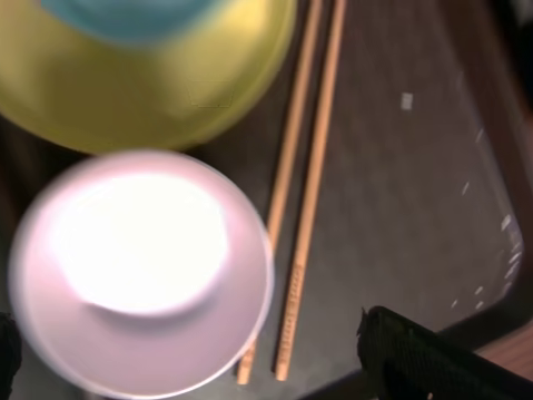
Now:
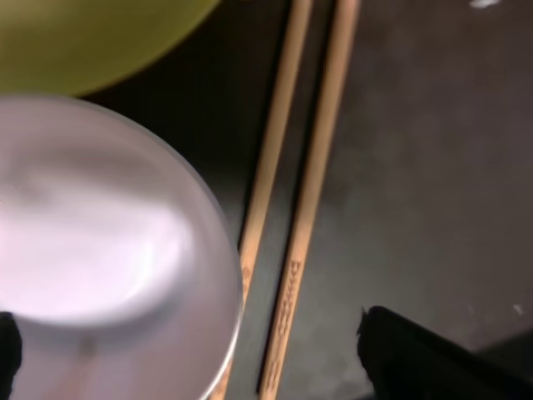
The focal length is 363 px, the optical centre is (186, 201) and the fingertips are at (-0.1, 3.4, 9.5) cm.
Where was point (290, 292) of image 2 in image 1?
[296, 288]
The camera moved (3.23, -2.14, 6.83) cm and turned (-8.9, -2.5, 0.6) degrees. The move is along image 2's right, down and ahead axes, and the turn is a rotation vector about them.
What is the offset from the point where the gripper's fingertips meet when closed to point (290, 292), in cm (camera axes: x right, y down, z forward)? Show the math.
In image 1: (296, 288)
Lens distortion: small
Without the rotation = (296, 288) rotated by (8.9, 2.5, -0.6) degrees = (311, 230)
Shift in y = 230 − 292 = -62 px
Pixels from centre = 230 − 201 = 29 px
Depth = (focal length × move down − pixels from centre × move ahead) ÷ shift = (363 × (-2.14) − 29 × 6.83) ÷ (-62) = (-776.82 − 198.07) ÷ (-62) = -974.89 ÷ (-62) = 15.7 cm
Right of the camera = (x − centre x) × depth ÷ focal length = (290 − 186) × 15.7 ÷ 363 = 4.5 cm
Down from the camera = (y − centre y) × depth ÷ focal length = (292 − 201) × 15.7 ÷ 363 = 3.9 cm
Offset = (right, down, depth) − fingertips = (4.5, 3.9, 15.7) − (-0.1, 3.4, 9.5) = (4.6, 0.5, 6.2) cm
Would the fingertips close on that exact spot? no
